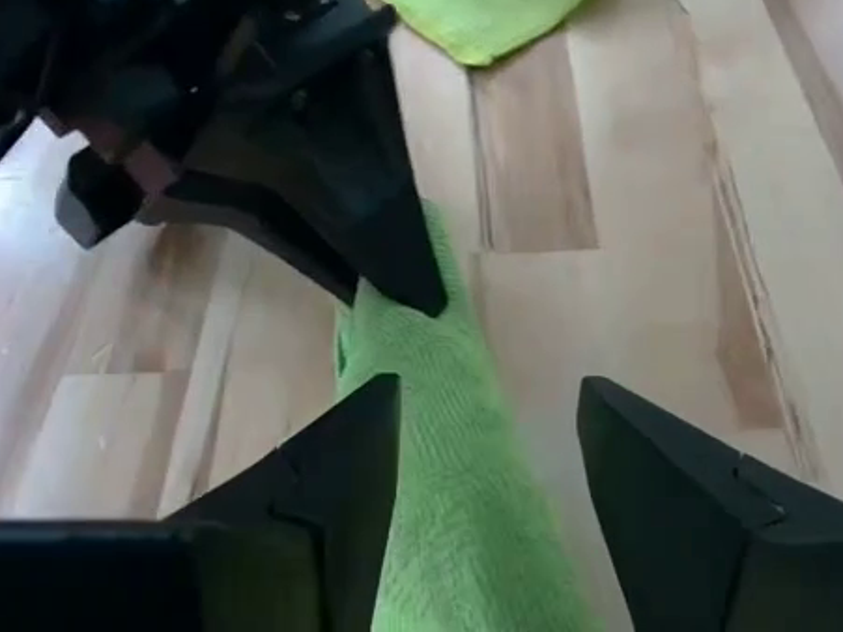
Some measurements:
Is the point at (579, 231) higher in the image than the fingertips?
Yes.
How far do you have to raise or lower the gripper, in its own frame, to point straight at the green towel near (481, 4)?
Up by 8.6 cm.
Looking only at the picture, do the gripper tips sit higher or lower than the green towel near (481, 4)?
Lower.
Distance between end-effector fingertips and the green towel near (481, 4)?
20.8 cm.
